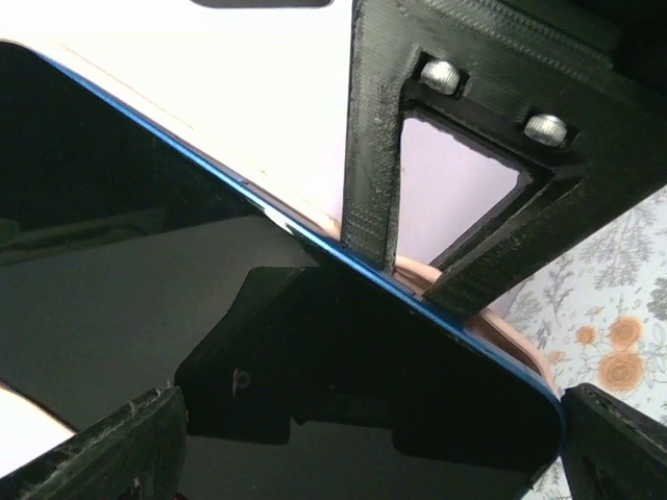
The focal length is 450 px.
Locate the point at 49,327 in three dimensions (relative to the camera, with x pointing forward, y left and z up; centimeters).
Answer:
(10.5, 6.4, -1.8)

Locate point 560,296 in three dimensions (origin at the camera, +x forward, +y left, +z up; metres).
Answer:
(0.501, -0.260, -0.053)

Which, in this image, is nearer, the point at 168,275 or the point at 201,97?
the point at 168,275

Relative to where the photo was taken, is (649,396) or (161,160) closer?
(161,160)

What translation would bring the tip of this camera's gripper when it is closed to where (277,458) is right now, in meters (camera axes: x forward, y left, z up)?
(0.002, 0.020, -0.010)

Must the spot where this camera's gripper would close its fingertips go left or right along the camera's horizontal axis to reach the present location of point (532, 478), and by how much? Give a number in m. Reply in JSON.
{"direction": "right", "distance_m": 0.032}

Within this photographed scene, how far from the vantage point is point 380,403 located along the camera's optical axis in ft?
0.299

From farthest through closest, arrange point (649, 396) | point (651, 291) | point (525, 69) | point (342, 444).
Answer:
1. point (651, 291)
2. point (649, 396)
3. point (342, 444)
4. point (525, 69)

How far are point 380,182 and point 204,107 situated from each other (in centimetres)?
36.9

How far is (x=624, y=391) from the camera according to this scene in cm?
38.1

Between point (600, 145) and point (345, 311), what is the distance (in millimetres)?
55

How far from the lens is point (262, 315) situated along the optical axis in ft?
0.307

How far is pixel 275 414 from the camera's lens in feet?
0.313

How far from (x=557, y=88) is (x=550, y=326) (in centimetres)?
47.4

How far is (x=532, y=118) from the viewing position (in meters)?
0.077

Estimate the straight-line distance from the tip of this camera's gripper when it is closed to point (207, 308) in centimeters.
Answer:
4.0

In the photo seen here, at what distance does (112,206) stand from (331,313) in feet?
0.170

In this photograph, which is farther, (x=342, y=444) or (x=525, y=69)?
(x=342, y=444)

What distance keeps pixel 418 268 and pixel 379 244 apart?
1.3cm

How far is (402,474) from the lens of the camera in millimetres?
92

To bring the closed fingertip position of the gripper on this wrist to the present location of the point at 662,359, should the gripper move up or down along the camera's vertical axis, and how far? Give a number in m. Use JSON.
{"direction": "down", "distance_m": 0.061}

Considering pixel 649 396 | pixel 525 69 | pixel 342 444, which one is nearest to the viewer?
pixel 525 69

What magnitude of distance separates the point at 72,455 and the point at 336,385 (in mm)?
46

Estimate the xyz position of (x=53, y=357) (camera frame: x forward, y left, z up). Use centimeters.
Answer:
(10.6, 6.4, -2.5)

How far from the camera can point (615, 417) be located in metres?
0.071

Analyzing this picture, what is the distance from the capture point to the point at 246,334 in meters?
0.095

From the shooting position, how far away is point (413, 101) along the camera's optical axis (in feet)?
0.289
